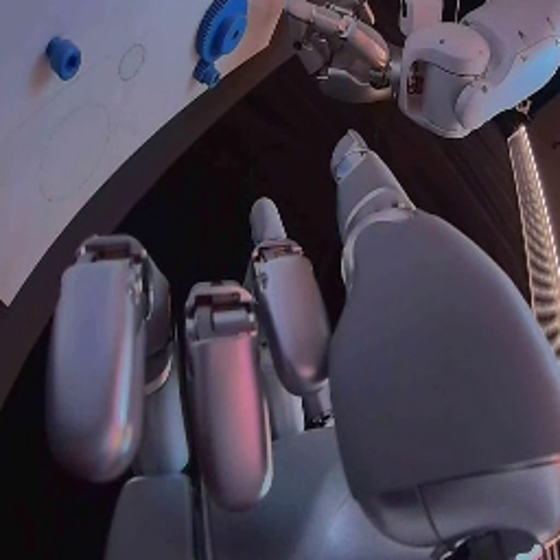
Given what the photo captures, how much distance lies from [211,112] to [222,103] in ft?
0.089

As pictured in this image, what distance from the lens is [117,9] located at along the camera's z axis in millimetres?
129

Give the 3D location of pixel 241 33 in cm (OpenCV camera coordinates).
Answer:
(-4.5, -18.5, 24.5)

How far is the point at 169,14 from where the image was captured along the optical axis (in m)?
0.172

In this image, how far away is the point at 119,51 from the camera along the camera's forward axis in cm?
15.5

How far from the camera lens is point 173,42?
199mm

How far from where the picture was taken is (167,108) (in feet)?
0.844

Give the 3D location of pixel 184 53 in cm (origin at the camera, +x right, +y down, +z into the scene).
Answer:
(-8.9, -15.2, 22.3)

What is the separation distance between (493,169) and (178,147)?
222.1cm

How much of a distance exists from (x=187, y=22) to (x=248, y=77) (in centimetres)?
24.2

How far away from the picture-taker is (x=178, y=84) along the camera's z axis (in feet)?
0.811

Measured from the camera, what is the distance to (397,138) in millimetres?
1308

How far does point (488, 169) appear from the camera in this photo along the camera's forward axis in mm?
1682

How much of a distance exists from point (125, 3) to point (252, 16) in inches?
7.57

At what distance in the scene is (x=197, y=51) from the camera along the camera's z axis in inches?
9.09

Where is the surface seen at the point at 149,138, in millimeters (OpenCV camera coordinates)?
(-139, -112, 283)
